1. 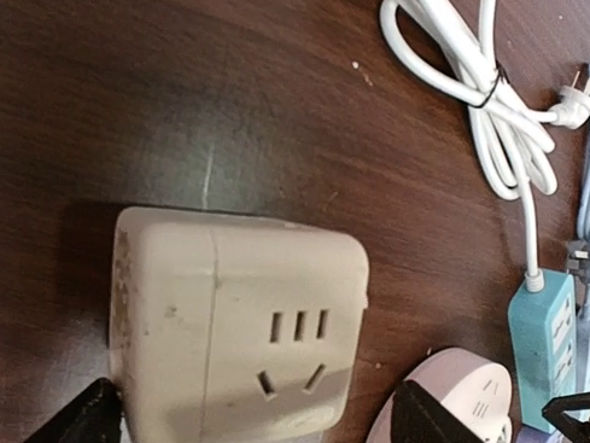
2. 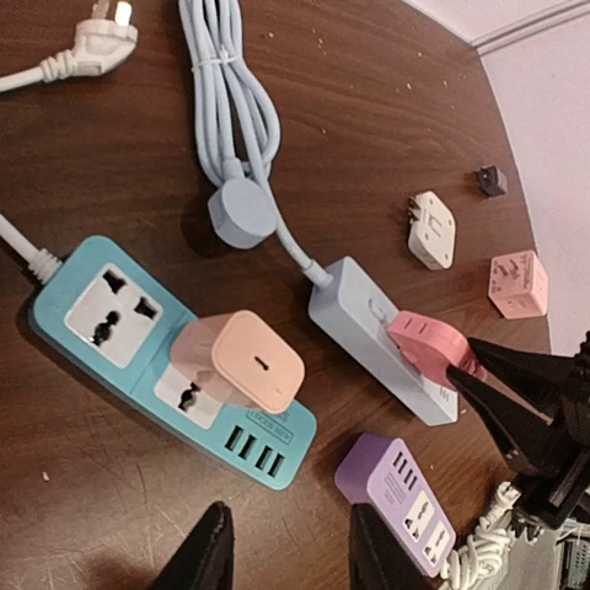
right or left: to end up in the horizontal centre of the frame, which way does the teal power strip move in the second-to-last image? left
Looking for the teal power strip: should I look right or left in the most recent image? left
